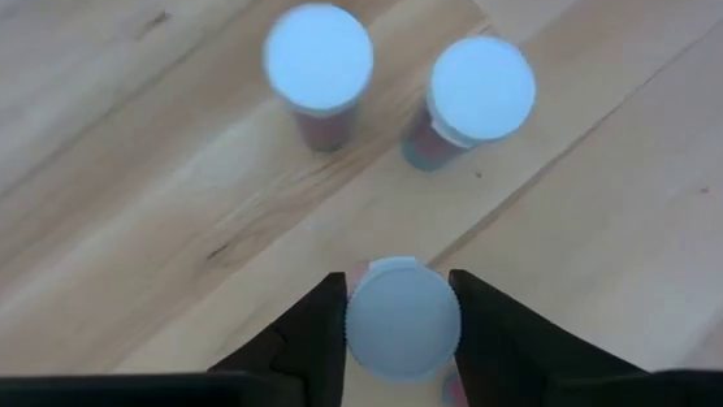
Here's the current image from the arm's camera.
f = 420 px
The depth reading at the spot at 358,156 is sixteen centimetres.
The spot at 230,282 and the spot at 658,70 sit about nineteen centimetres from each other.
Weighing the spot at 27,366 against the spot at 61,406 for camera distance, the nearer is the spot at 61,406.
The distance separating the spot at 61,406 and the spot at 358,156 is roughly fourteen centimetres.
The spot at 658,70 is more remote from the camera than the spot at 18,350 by three centimetres.
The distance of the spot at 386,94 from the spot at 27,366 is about seventeen centimetres.
